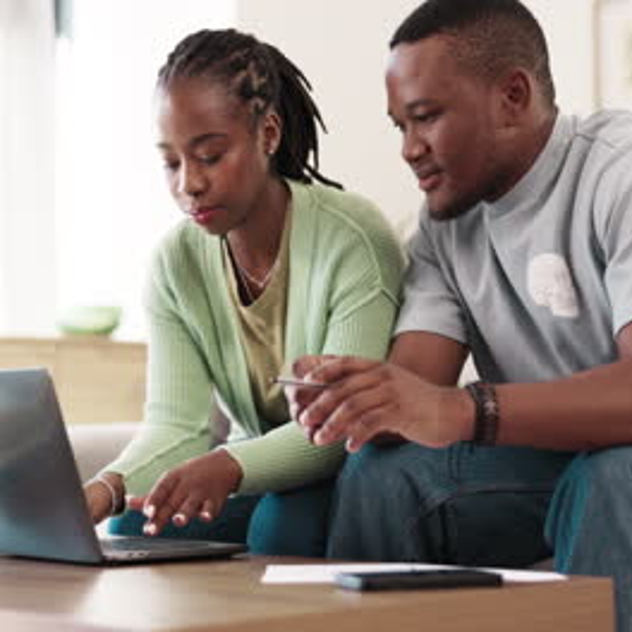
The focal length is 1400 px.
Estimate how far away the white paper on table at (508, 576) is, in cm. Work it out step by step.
Opposite edges: (262, 574), (557, 572)
True span across the line of sight ≈ 24.4 cm
Apparent span = √((557 - 262)² + (574 - 572)²) = 295 px
Distance = focal length × true span / apparent span = 1400 × 24.4 / 295 = 115.8 cm
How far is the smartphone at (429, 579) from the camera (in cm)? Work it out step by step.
Opposite edges: (336, 582), (502, 576)
True span across the line of sight ≈ 12.6 cm
Apparent span = √((502 - 336)² + (582 - 576)²) = 166 px
Distance = focal length × true span / apparent span = 1400 × 12.6 / 166 = 106.3 cm
